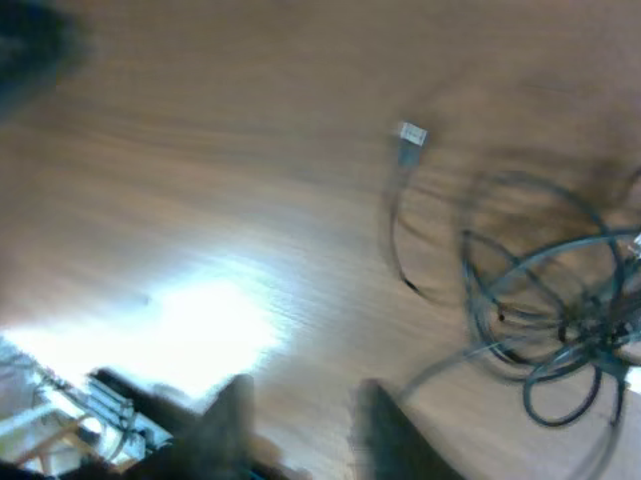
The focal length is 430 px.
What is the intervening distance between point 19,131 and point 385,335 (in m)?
0.623

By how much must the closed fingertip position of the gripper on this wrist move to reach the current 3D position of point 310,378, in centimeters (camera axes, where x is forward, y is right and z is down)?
(32.5, -0.7, 9.9)

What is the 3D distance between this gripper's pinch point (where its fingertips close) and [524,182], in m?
0.265

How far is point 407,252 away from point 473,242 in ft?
0.170

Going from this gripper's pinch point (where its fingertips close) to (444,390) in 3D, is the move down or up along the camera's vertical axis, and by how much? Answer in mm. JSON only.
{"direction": "down", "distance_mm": 87}

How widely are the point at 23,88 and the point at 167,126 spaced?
359mm

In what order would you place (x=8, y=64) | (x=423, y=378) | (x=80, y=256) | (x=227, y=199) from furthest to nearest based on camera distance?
(x=80, y=256) → (x=227, y=199) → (x=423, y=378) → (x=8, y=64)

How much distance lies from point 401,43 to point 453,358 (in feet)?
0.819

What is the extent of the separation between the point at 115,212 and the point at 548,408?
50.4cm

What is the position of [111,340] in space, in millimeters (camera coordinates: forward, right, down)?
(583, -286, 138)

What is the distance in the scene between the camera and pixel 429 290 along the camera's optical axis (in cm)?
34.9

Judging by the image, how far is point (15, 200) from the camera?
0.666 meters

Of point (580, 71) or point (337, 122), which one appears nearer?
point (580, 71)

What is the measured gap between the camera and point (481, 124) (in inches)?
12.33

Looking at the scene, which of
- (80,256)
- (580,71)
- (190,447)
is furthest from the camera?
(80,256)

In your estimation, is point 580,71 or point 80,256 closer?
point 580,71

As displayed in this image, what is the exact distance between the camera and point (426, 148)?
13.17 inches

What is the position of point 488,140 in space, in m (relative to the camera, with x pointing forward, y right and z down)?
(0.312, 0.120, -0.071)

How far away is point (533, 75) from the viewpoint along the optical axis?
292mm

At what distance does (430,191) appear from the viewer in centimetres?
33.8

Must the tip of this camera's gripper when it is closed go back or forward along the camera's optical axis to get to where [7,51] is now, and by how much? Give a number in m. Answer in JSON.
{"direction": "forward", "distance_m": 0.030}

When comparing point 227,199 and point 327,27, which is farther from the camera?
point 227,199

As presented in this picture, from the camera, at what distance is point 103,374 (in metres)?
0.605

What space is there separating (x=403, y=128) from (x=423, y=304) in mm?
141

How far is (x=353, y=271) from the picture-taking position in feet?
1.250

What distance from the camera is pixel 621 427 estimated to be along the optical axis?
29.4 centimetres

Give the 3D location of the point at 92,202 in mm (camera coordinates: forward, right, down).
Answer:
(562, -301, -50)
